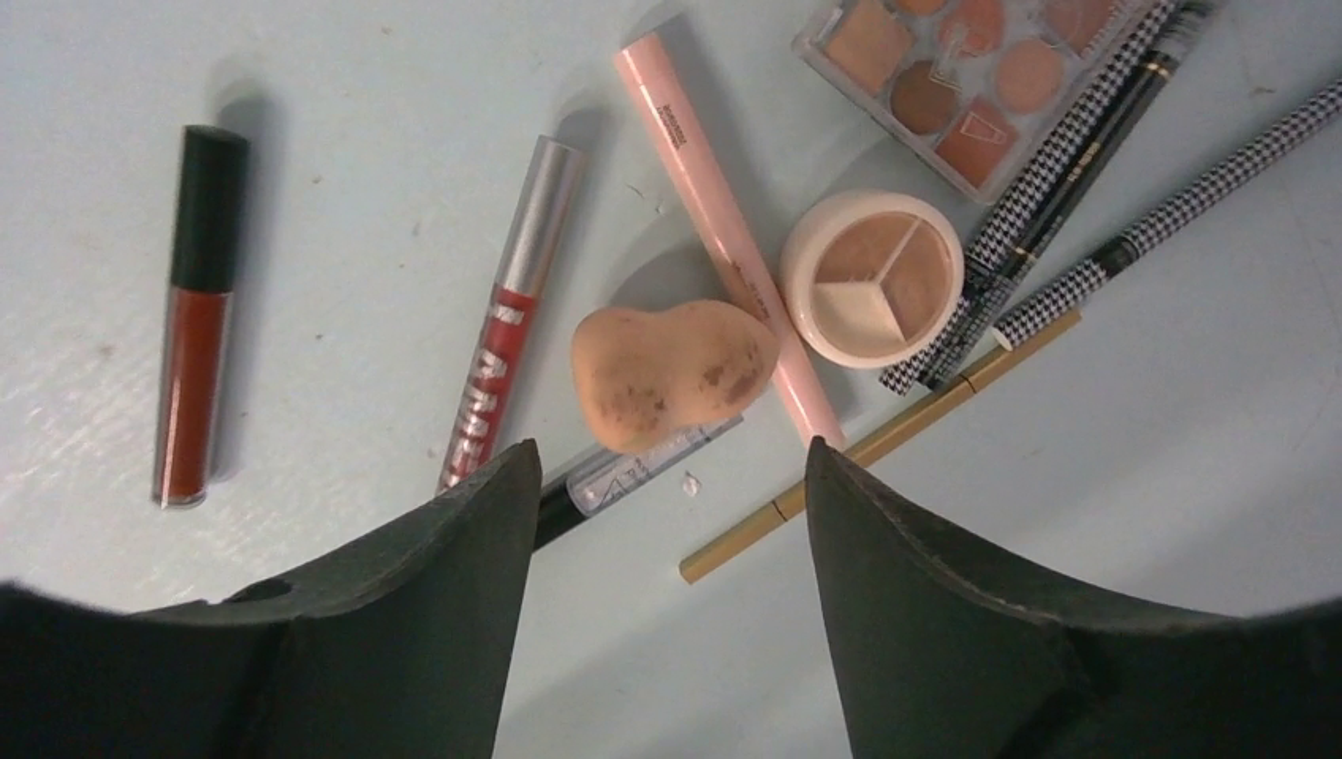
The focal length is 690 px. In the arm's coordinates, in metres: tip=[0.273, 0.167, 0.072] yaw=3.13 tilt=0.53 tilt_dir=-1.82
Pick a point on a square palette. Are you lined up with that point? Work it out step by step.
Square palette: at (966, 71)
Spot straight below the gripper: (657, 414)
Offset right in the image ≈ 0.085 m
Offset up in the image ≈ 0.081 m
Image right, in the arm's axes = (cos(yaw), sin(yaw)) = (cos(3.13), sin(3.13)) = (-1.000, 0.012)
Image up, in the arm's axes = (-sin(yaw), cos(yaw)) = (-0.012, -1.000)
Move = offset right * image right + offset up * image up = 0.085 * (-1.000, 0.012) + 0.081 * (-0.012, -1.000) = (-0.086, -0.080) m
Target = tip + move = (0.273, 0.167) + (-0.086, -0.080) = (0.187, 0.087) m
Distance to move = sqrt((-0.086)^2 + (-0.080)^2) = 0.117 m
Lined up (within 0.02 m)? 0.117 >= 0.02, so no
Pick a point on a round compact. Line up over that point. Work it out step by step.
Round compact: at (874, 260)
Spot straight below the gripper: (657, 414)
Offset right in the image ≈ 0.063 m
Offset up in the image ≈ 0.033 m
Image right, in the arm's axes = (cos(yaw), sin(yaw)) = (cos(3.13), sin(3.13)) = (-1.000, 0.012)
Image up, in the arm's axes = (-sin(yaw), cos(yaw)) = (-0.012, -1.000)
Move = offset right * image right + offset up * image up = 0.063 * (-1.000, 0.012) + 0.033 * (-0.012, -1.000) = (-0.063, -0.032) m
Target = tip + move = (0.273, 0.167) + (-0.063, -0.032) = (0.210, 0.135) m
Distance to move = sqrt((-0.063)^2 + (-0.032)^2) = 0.071 m
Already lined up (within 0.02 m)? 0.071 >= 0.02, so no
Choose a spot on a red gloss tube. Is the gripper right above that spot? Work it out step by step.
Red gloss tube: at (203, 272)
Spot straight below the gripper: (657, 414)
Offset right in the image ≈ -0.109 m
Offset up in the image ≈ 0.034 m
Image right, in the arm's axes = (cos(yaw), sin(yaw)) = (cos(3.13), sin(3.13)) = (-1.000, 0.012)
Image up, in the arm's axes = (-sin(yaw), cos(yaw)) = (-0.012, -1.000)
Move = offset right * image right + offset up * image up = -0.109 * (-1.000, 0.012) + 0.034 * (-0.012, -1.000) = (0.109, -0.035) m
Target = tip + move = (0.273, 0.167) + (0.109, -0.035) = (0.382, 0.132) m
Distance to move = sqrt(0.109^2 + (-0.035)^2) = 0.114 m
Lined up (within 0.02 m)? 0.114 >= 0.02, so no
